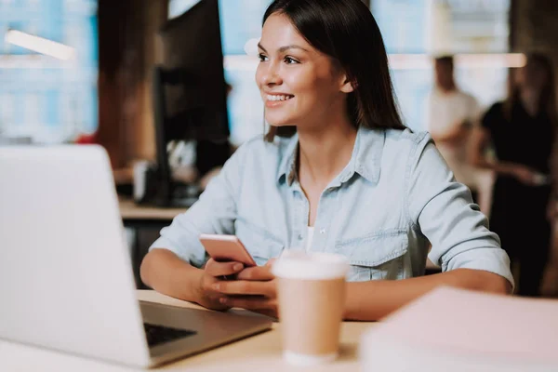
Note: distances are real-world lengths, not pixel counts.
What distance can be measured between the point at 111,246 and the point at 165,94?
1670mm

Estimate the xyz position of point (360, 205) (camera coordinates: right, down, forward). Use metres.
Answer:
(0.17, 0.04, 1.47)

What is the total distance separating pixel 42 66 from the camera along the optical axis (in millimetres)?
6410

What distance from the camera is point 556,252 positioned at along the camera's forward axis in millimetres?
5547

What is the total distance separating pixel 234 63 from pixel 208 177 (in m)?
3.29

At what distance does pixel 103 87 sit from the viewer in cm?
628

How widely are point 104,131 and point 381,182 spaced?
5196mm

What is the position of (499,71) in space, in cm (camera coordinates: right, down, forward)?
(183, -95, 593)

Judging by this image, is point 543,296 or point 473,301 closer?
point 473,301

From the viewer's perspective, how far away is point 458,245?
1.28m

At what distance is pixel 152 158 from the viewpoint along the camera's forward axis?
253 inches

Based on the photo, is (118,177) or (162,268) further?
(118,177)

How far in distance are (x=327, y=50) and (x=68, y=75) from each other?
17.4 feet

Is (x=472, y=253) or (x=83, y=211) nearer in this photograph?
(x=83, y=211)

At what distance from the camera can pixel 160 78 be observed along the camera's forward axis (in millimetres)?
2324

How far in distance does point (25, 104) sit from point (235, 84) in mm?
1879

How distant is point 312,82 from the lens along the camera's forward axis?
1472 millimetres

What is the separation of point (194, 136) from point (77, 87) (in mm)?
4362

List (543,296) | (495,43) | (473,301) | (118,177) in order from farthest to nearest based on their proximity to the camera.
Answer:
(495,43) > (543,296) > (118,177) > (473,301)

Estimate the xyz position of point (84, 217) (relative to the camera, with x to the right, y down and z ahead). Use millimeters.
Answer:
(-209, 33, 768)

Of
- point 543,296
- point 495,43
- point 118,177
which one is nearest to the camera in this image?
point 118,177

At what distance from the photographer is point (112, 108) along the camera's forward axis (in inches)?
250

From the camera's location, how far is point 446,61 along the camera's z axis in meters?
4.46
